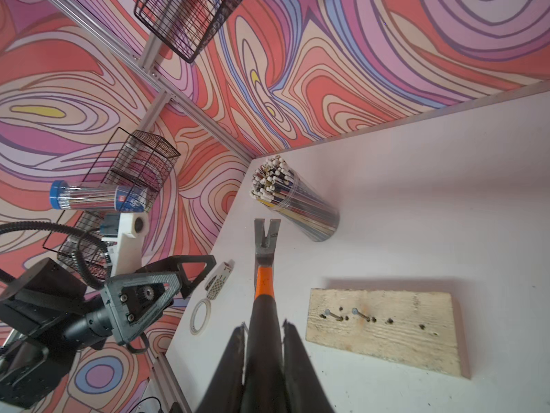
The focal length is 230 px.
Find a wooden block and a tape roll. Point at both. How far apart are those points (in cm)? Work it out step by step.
Wooden block: at (398, 341), depth ~ 29.0 cm
Tape roll: at (205, 302), depth ~ 69.6 cm
Offset in the image plane ~ 36.6 cm
Depth offset = 69.6 - 29.0 = 40.6 cm
Total distance = sqrt(offset in the image plane**2 + depth offset**2) = sqrt(36.6**2 + 40.6**2) = 54.7 cm
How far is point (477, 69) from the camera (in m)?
0.380
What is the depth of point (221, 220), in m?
0.880
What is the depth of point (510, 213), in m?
0.297
